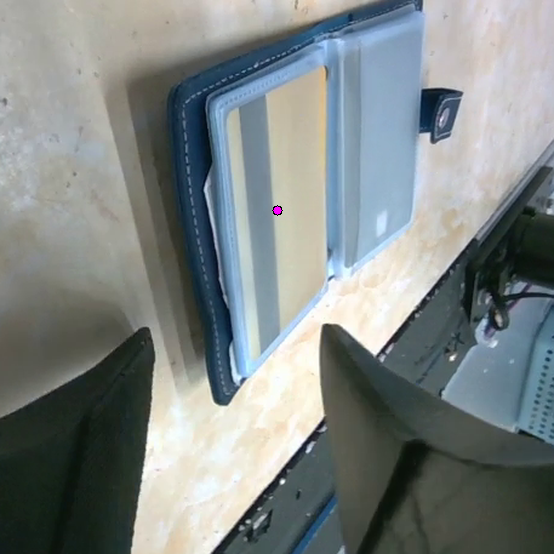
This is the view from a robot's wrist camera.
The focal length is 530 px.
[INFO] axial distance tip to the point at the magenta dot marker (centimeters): 4.0
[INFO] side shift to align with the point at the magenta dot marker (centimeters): 1.2 right
